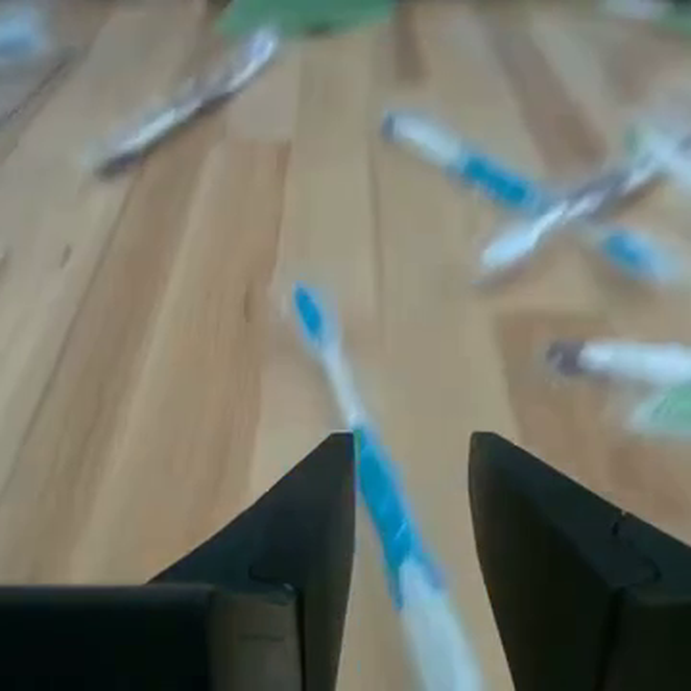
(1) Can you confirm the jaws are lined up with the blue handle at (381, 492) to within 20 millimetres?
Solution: nope
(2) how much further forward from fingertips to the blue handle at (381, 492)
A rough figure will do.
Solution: 65 millimetres
